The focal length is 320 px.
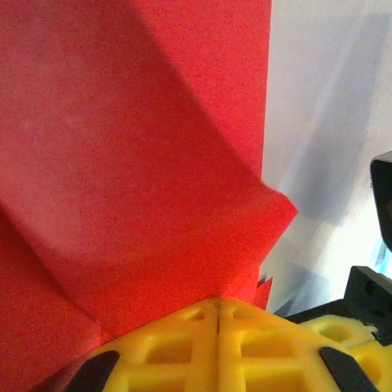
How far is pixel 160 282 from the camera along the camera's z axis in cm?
7.4

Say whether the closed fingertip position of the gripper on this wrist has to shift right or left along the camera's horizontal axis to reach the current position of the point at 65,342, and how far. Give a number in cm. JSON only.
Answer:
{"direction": "left", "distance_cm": 3.1}

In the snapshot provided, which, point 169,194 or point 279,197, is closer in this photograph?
point 169,194

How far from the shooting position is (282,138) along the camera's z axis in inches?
4.06

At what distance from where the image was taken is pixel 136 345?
6.7 centimetres

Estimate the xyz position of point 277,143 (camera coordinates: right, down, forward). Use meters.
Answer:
(0.026, -0.017, 0.101)

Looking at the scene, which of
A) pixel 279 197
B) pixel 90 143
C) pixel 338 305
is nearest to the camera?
pixel 90 143

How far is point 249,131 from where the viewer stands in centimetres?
8.1

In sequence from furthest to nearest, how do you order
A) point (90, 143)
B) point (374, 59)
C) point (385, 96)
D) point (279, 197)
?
point (385, 96) → point (374, 59) → point (279, 197) → point (90, 143)

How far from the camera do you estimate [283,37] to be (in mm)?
89

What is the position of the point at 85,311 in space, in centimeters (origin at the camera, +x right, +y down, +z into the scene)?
(-2.1, 2.2, 6.2)

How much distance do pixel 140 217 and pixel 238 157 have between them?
30mm

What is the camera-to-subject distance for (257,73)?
0.08m

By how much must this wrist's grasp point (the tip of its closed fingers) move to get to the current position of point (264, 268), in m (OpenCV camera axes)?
(0.019, -0.008, 0.025)

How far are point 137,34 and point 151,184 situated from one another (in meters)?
0.03

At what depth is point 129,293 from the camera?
69 millimetres

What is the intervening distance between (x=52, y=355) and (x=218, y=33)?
69mm

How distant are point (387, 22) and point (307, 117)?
93mm

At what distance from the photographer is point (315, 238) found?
0.15m

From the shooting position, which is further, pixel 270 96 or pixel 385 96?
pixel 385 96

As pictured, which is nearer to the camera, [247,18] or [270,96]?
[247,18]

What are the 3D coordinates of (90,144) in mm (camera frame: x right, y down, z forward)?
(-18, -9, 55)

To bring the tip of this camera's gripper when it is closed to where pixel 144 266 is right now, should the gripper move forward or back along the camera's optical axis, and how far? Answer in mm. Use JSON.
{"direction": "back", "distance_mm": 24}

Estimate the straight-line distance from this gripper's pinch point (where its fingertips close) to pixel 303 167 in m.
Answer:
0.06

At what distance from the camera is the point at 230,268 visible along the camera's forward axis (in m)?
0.09

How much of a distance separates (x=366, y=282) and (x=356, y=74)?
95mm

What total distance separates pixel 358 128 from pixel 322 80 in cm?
6.2
